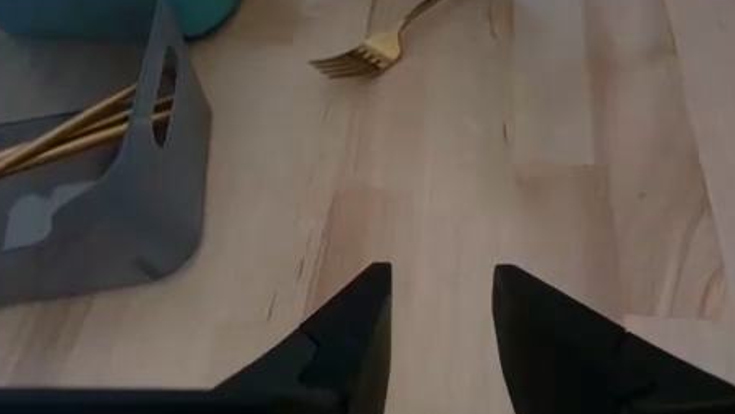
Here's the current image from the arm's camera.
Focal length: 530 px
Which one is farther, camera-wise: the point at (x=43, y=71) or the point at (x=264, y=347)?
Answer: Checking the point at (x=43, y=71) against the point at (x=264, y=347), the farther from the camera turns out to be the point at (x=43, y=71).
So how far away from us is the point at (x=251, y=27) in this picture? A rough figure will do.
Answer: The depth of the point at (x=251, y=27) is 35 cm.
Say the depth of the point at (x=306, y=292). A rough figure will do.
Answer: The z-distance from the camera to the point at (x=306, y=292) is 24 cm.
